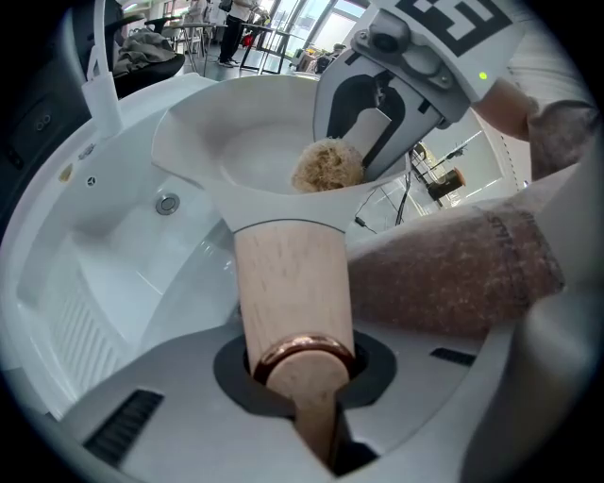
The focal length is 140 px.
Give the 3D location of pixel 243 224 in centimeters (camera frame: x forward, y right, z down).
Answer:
(6.4, -2.8, -0.8)

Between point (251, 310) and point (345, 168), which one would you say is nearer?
point (251, 310)

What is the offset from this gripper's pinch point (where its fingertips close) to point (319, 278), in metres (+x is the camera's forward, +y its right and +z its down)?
(-0.052, -0.001, -0.038)

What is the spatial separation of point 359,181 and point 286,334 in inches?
4.44

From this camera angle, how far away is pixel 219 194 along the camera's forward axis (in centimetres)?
6.9

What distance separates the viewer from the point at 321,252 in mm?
61

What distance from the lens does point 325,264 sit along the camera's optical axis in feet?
0.198

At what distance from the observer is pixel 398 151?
9.3 cm

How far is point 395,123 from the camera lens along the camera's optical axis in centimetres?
8.3

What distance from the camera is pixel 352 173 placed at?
95 mm

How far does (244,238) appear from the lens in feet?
0.206

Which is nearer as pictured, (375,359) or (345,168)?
(375,359)

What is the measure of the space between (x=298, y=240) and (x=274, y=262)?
1.4 cm

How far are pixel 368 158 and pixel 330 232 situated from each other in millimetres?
90

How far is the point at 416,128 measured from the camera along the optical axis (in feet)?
0.248

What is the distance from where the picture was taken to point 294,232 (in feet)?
0.201

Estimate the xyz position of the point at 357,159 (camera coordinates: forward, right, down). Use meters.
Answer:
(0.099, 0.043, -0.064)

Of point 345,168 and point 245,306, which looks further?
point 345,168

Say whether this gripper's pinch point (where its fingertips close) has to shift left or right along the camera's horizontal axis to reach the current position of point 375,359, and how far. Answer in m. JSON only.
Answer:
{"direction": "right", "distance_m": 0.027}

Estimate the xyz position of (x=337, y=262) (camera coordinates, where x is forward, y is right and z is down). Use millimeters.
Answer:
(63, 16, 10)

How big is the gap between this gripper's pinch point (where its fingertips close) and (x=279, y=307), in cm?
6.5
